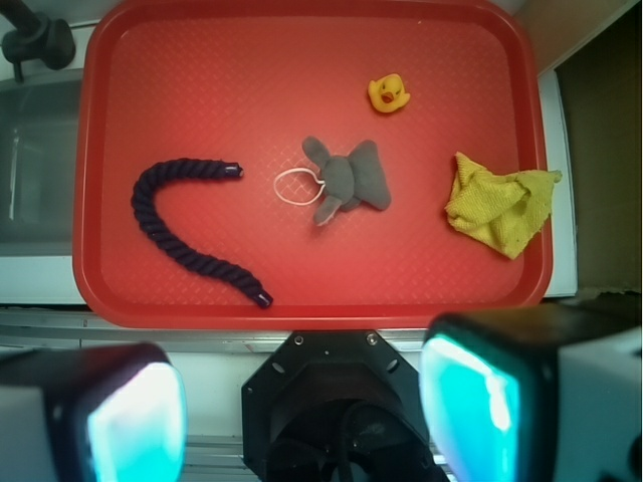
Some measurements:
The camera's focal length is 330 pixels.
Query: i need the depth for the red tray @ [300, 40]
No need to be exact. Write "NOT_FOUND" for anything that's not in the picture.
Result: 29 centimeters.
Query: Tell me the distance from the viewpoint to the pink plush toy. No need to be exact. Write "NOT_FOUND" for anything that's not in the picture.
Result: NOT_FOUND
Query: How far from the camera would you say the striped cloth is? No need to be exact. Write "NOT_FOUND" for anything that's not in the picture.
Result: NOT_FOUND
Query: How far into the scene is point [372, 315], counting from the camera? No need to be exact.
Result: It's about 27 centimeters away.
Query: Give a pixel on a yellow cloth, and its distance along the optical axis in centimetres. Write "NOT_FOUND" for anything that's not in the picture.
Result: [500, 209], 27 centimeters
Query: Can the camera see the grey stuffed toy right now? Answer yes or no.
Result: Yes
Query: Give the pixel coordinates of a rubber duck. Write "NOT_FOUND" for anything that's not in the picture.
Result: [389, 95]
